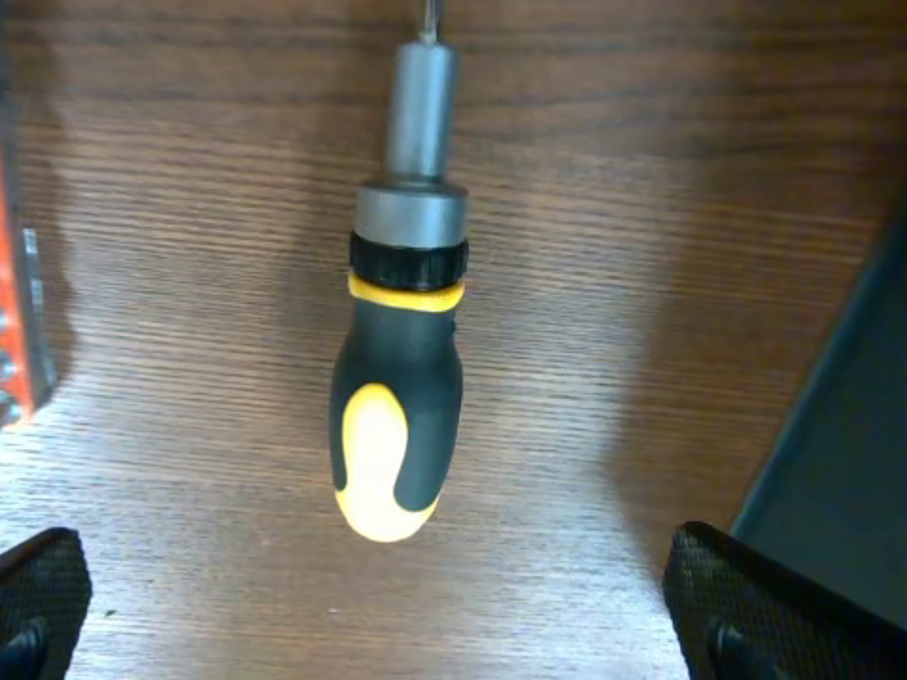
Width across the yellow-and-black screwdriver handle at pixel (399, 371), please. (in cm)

2.7

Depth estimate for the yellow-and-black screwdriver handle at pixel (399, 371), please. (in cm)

12.5

